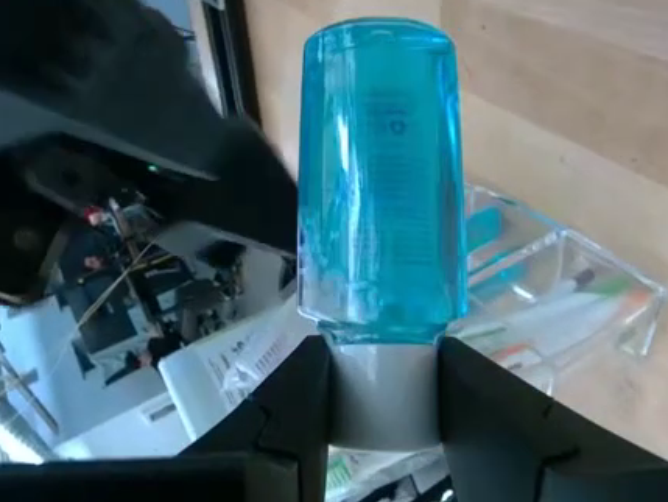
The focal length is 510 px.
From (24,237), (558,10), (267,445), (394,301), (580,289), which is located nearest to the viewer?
(267,445)

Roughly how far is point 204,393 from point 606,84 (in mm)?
312

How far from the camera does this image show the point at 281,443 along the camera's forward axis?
6.2 centimetres

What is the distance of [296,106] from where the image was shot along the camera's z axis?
49.4cm

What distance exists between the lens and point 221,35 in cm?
55.0

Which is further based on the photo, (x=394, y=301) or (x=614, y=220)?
(x=614, y=220)

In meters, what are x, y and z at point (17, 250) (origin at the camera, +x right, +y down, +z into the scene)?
(-0.109, 0.000, 0.174)

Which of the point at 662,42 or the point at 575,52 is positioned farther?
the point at 575,52

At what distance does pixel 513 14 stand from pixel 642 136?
86mm

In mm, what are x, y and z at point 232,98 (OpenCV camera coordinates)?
(-120, -180, 604)

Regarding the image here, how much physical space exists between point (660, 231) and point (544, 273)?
7.0 centimetres

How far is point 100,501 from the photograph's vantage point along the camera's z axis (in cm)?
3.5

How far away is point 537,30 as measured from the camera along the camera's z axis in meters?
0.24

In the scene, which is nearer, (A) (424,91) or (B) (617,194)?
(A) (424,91)

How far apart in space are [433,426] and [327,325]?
28mm

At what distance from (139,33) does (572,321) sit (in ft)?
0.72

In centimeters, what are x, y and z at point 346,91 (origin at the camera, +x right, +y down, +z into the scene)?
(0.3, -3.3, 10.5)

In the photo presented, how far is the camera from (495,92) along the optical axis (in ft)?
0.90

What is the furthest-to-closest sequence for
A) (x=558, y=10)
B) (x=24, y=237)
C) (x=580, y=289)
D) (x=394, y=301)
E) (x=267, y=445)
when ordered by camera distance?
(x=580, y=289) > (x=558, y=10) > (x=24, y=237) > (x=394, y=301) > (x=267, y=445)

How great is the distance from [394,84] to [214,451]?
0.252 feet

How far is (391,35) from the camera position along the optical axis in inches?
4.16

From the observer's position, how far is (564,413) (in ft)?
0.23

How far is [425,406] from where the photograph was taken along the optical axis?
0.09 meters
